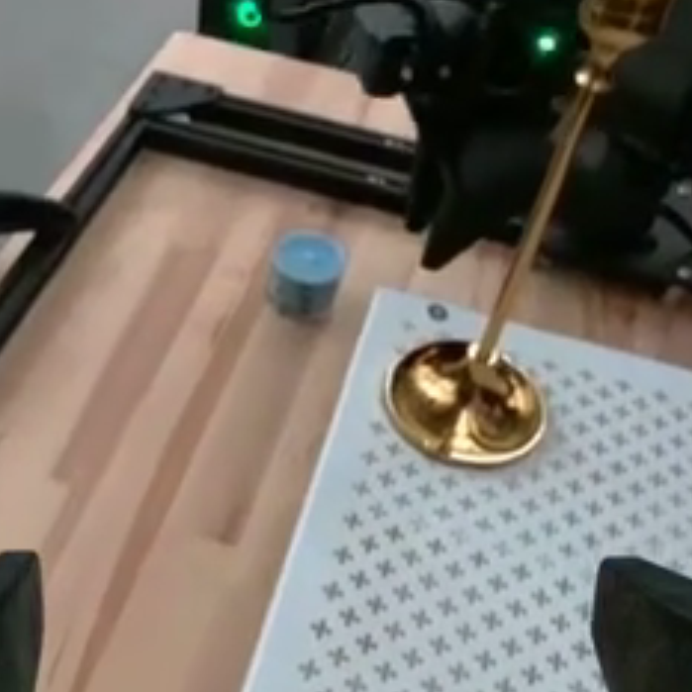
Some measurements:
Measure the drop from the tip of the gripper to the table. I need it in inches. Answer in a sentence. To bring its tips level with the table, the hand must descend 13.7 in.
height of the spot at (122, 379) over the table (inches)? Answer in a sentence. Relative to the table, the height of the spot at (122, 379) is 0.0 in.
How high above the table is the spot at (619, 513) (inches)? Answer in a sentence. Measured up from the table, the spot at (619, 513) is at 6.1 in.
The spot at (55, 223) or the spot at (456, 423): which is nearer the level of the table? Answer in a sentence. Of the spot at (55, 223) and the spot at (456, 423), the spot at (55, 223) is lower.
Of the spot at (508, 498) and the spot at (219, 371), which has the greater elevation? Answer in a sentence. Of the spot at (508, 498) and the spot at (219, 371), the spot at (508, 498) is higher.
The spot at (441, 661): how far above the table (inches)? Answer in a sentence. Relative to the table, the height of the spot at (441, 661) is 6.1 in.
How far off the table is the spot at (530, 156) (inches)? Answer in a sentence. Relative to the table, the height of the spot at (530, 156) is 7.3 in.
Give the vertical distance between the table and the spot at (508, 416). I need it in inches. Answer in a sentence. The spot at (508, 416) is 6.3 in above the table.
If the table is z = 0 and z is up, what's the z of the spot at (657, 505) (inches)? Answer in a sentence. Relative to the table, the height of the spot at (657, 505) is 6.1 in.
